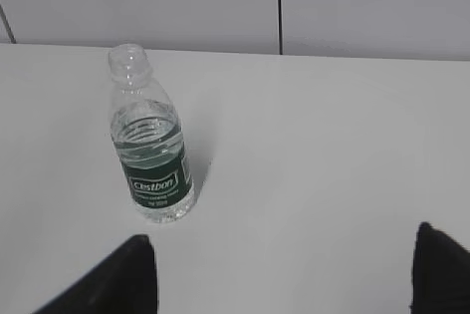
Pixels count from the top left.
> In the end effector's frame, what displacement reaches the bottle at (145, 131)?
Left: 11.2 centimeters, down: 8.0 centimeters and forward: 28.9 centimeters
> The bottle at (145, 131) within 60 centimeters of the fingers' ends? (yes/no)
Yes
